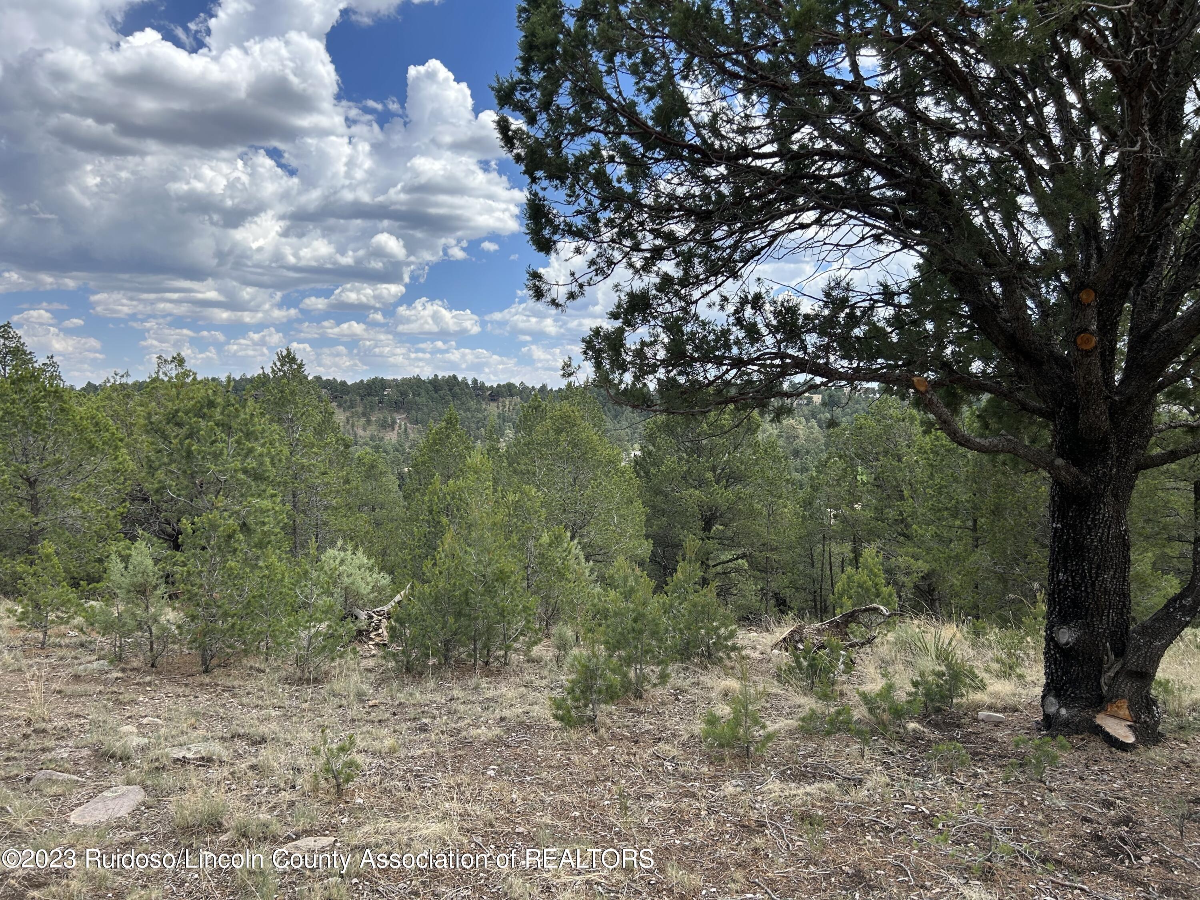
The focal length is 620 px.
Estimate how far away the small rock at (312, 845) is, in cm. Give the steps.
Edges: (283, 847), (333, 842)
Real size ≈ 29.5 cm
Size in the image = √((333 - 283)² + (847 - 842)²) = 50 px
Depth = focal length × real size / size in the image = 620 × 29.5 / 50 = 365.8 cm
